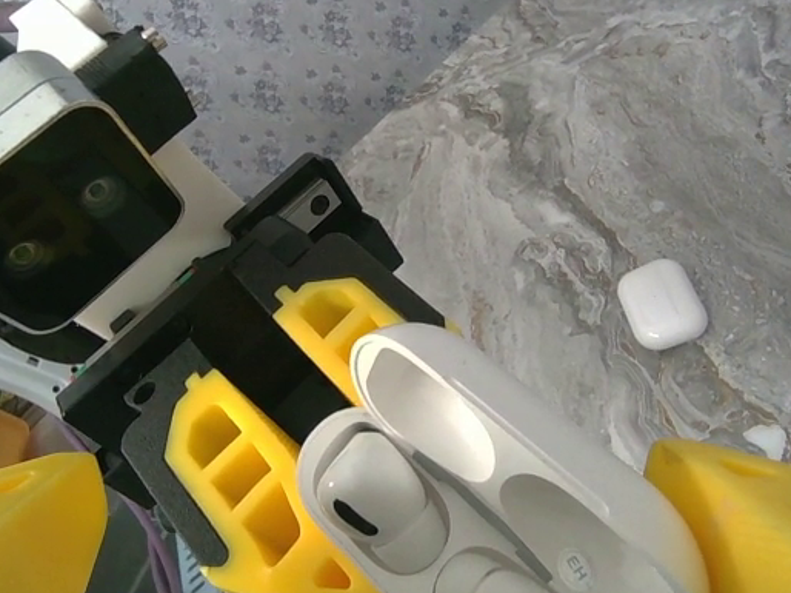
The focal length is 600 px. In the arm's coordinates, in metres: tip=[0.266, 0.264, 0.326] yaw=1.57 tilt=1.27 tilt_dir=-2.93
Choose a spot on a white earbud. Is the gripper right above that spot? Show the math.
White earbud: at (371, 493)
Going straight down, the gripper lands at: (372, 474)
Error right in the picture ≈ 0.003 m
Error up in the picture ≈ -0.005 m
Picture right, in the arm's axes = (cos(yaw), sin(yaw)) = (cos(1.57), sin(1.57)) = (0.001, 1.000)
Picture up, in the arm's axes = (-sin(yaw), cos(yaw)) = (-1.000, 0.001)
Move = error right * picture right + error up * picture up = 0.003 * (0.001, 1.000) + (-0.005) * (-1.000, 0.001) = (0.005, 0.003) m
Goal = tip + move = (0.266, 0.264) + (0.005, 0.003) = (0.271, 0.267) m
Distance to move = sqrt(0.005^2 + 0.003^2) = 0.006 m
Lined up (within 0.02 m)? 0.006 < 0.02, so yes
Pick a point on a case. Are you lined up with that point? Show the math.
Case: at (508, 492)
Going straight down, the gripper lands at: (372, 474)
Error right in the picture ≈ 0.022 m
Error up in the picture ≈ -0.008 m
Picture right, in the arm's axes = (cos(yaw), sin(yaw)) = (cos(1.57), sin(1.57)) = (0.001, 1.000)
Picture up, in the arm's axes = (-sin(yaw), cos(yaw)) = (-1.000, 0.001)
Move = error right * picture right + error up * picture up = 0.022 * (0.001, 1.000) + (-0.008) * (-1.000, 0.001) = (0.008, 0.022) m
Goal = tip + move = (0.266, 0.264) + (0.008, 0.022) = (0.274, 0.286) m
Distance to move = sqrt(0.008^2 + 0.022^2) = 0.023 m
Lined up (within 0.02 m)? 0.023 >= 0.02, so no
